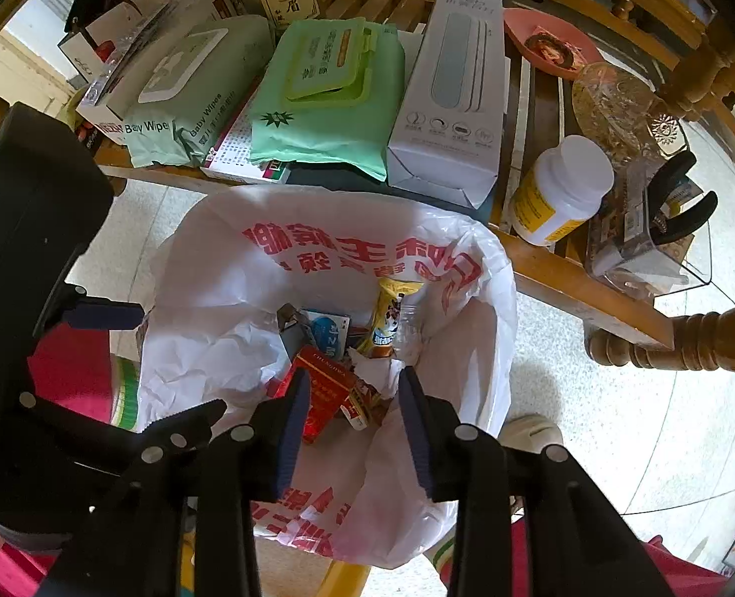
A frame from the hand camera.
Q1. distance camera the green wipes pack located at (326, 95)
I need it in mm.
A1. It's about 175 mm away.

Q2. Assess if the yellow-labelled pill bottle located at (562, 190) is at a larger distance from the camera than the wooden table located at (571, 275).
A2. no

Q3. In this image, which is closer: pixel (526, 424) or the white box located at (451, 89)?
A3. Going with the white box located at (451, 89).

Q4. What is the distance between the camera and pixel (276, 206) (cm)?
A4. Maybe 18.8 cm.

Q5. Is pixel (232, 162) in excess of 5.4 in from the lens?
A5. yes

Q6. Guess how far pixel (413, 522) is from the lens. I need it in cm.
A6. 14.9 cm from the camera.

